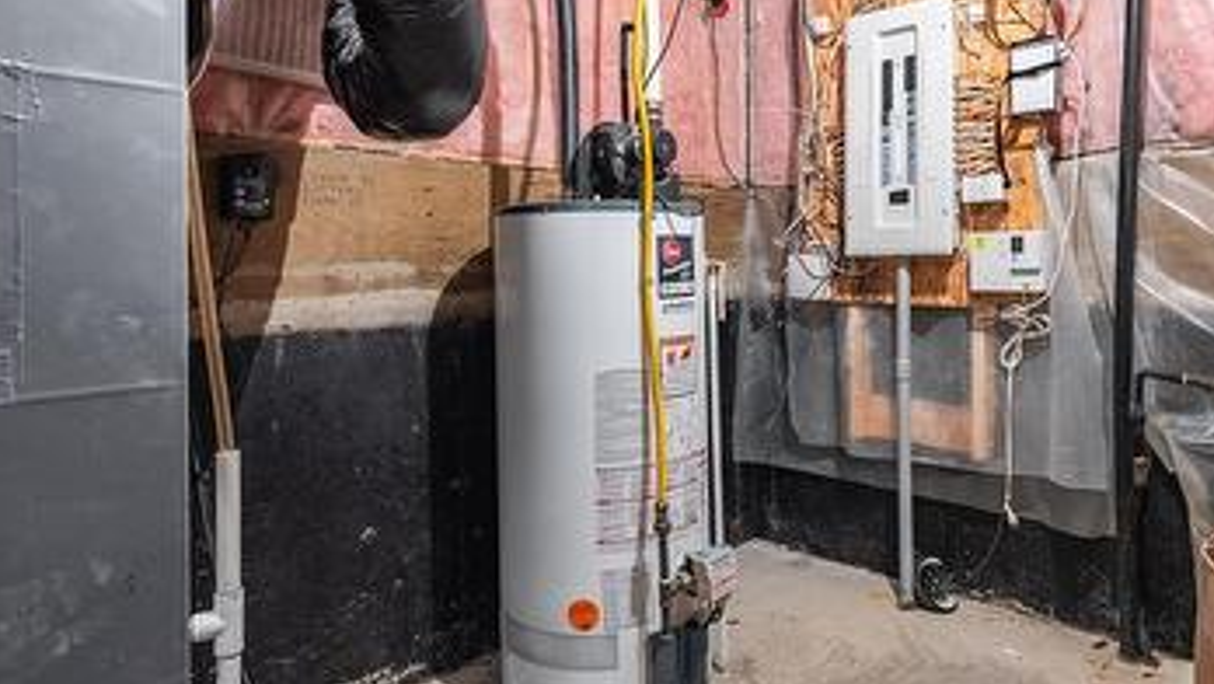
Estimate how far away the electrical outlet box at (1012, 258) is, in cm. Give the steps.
Endpoints: (966, 260), (1049, 260)
Physical span: about 22.6 cm
Span in the image = 1049 - 966 = 83 px
Focal length: about 830 px
Depth = focal length * physical span / span in the image = 830 * 22.6 / 83 = 226.0 cm
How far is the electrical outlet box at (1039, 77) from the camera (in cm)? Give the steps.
Endpoints: (1036, 40), (1036, 115)
Physical span: about 20.3 cm
Span in the image = 115 - 40 = 75 px
Depth = focal length * physical span / span in the image = 830 * 20.3 / 75 = 224.7 cm
